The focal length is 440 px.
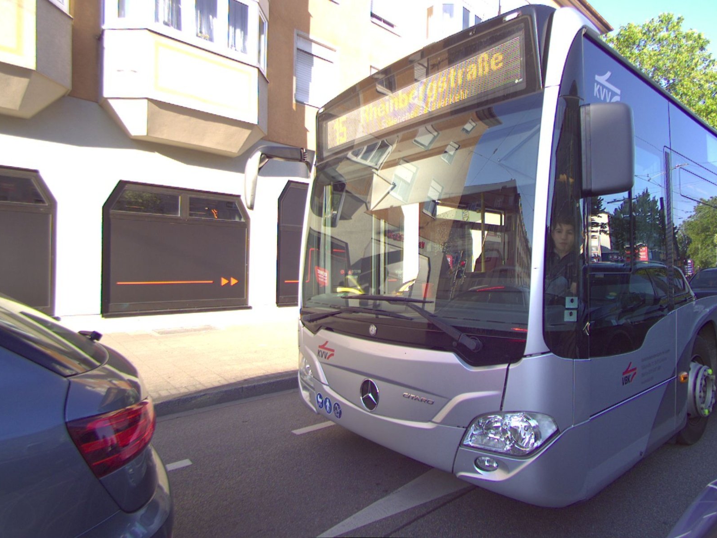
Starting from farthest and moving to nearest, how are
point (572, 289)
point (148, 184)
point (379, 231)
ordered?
point (148, 184) → point (379, 231) → point (572, 289)

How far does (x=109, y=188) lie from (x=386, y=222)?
602 centimetres

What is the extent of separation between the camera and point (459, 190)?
294cm

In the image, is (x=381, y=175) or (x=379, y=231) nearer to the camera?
(x=381, y=175)

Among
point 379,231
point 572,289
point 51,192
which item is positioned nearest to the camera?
point 572,289

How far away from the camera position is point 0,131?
23.5 ft

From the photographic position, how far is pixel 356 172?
383 centimetres

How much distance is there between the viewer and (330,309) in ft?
11.3

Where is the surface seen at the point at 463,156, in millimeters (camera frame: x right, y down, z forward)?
(686, -709, 2901)

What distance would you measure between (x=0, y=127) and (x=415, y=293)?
7.62 metres

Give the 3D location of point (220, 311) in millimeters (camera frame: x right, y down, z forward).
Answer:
(-2982, 884, 9665)

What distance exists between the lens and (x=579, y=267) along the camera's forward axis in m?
2.75

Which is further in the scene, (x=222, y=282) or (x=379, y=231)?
(x=222, y=282)

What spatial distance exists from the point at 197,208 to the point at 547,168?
60.8 ft

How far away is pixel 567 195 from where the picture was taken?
7.63 ft

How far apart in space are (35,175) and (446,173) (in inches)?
298

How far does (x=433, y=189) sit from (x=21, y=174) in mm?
7554

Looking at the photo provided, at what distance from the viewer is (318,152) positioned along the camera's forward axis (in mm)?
4120

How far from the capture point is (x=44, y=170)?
7.54 meters

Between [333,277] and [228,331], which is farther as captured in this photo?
[228,331]

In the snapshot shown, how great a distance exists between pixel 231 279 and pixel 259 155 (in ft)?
21.1

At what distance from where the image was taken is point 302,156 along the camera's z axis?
4.10 m

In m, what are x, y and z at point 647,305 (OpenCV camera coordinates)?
(1.91, 0.23, 2.91)
